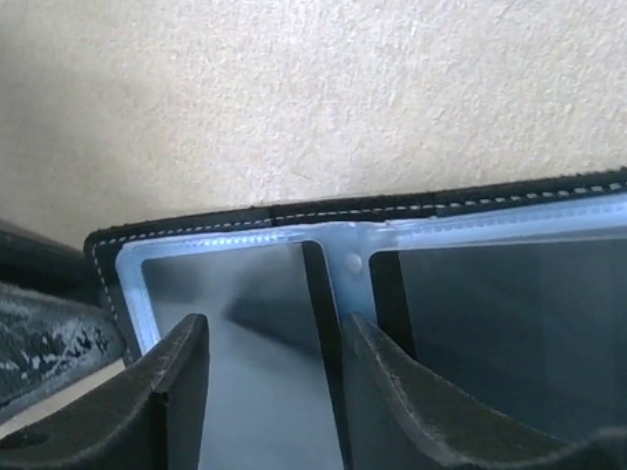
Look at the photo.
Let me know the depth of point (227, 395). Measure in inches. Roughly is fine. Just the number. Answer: 7
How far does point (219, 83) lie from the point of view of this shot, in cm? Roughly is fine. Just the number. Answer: 15
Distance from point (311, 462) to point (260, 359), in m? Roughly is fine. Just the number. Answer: 0.03
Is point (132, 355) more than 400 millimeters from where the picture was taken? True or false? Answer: False
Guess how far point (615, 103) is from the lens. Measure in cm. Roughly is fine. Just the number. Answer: 12
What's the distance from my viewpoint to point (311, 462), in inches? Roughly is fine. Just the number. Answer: 7
